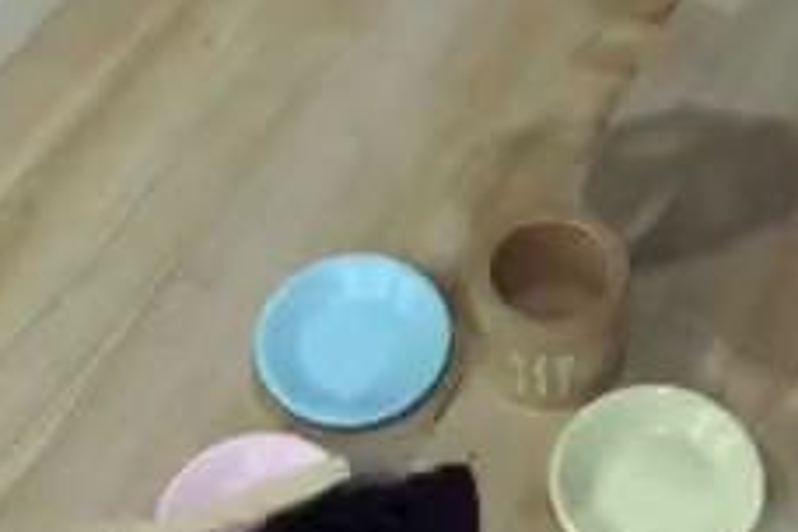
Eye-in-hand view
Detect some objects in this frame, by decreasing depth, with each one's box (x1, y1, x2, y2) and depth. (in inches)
1. blue plate: [256, 256, 452, 430], 20.5 in
2. pink plate: [158, 430, 329, 522], 19.4 in
3. brown cup: [466, 214, 630, 410], 19.3 in

